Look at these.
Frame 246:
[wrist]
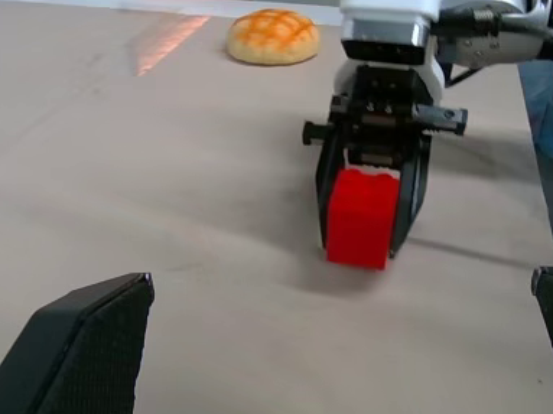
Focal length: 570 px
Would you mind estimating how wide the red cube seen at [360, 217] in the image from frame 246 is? 3 centimetres
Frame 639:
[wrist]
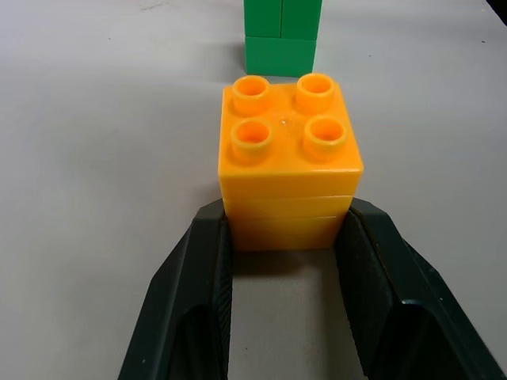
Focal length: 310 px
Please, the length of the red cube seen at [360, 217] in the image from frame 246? 5 centimetres
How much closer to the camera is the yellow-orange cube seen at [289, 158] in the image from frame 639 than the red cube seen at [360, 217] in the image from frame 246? 20 centimetres
